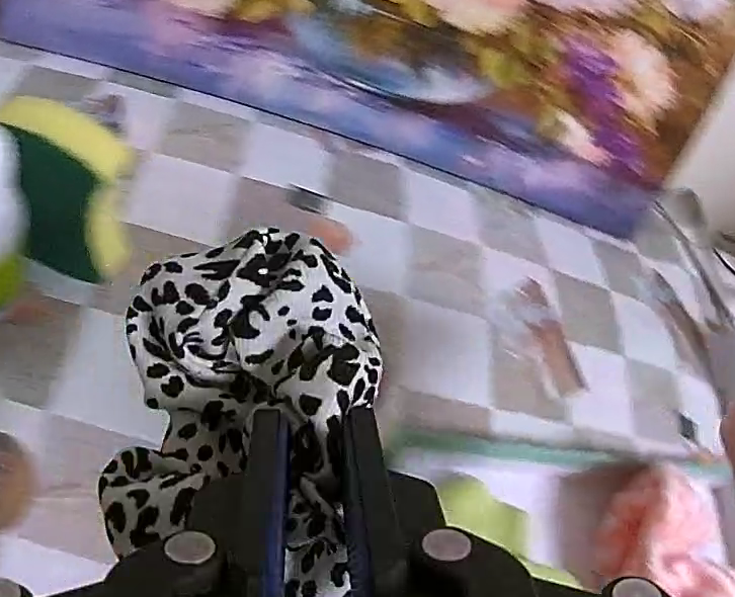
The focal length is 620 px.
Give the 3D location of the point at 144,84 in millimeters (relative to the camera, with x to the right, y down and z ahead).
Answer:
(-170, -165, 436)

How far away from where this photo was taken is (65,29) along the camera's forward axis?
1.348 ft

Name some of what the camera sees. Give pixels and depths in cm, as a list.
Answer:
- leopard scrunchie [254, 324]: 12.7 cm

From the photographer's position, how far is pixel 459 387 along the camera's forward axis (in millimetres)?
379

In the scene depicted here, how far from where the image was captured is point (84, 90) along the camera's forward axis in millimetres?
410

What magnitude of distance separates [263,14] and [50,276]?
0.803 ft

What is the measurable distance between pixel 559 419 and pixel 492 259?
0.429 ft

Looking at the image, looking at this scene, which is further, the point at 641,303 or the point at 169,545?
the point at 641,303

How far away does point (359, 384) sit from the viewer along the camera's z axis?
12.6cm

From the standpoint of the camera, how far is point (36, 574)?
0.23 metres

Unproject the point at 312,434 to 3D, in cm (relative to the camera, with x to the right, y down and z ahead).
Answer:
(-1.0, 2.6, 11.4)

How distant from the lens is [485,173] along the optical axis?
50.7cm

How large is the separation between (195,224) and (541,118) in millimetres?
287

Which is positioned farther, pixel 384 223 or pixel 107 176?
pixel 384 223

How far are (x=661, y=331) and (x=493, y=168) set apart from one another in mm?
202

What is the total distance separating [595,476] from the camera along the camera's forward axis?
1.194ft

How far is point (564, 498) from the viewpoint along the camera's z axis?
1.170 ft

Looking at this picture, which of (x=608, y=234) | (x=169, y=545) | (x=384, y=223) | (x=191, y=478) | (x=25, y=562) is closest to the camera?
(x=169, y=545)
